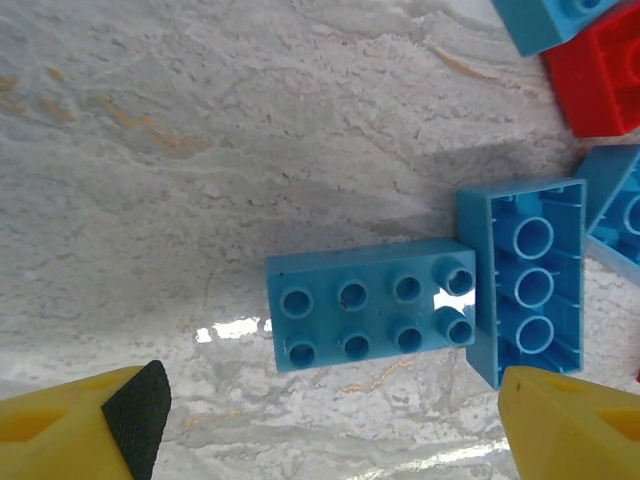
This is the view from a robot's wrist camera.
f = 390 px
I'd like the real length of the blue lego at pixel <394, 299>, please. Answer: 0.062 m.
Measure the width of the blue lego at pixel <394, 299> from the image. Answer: 0.034 m.
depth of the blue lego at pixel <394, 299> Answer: 0.117 m.
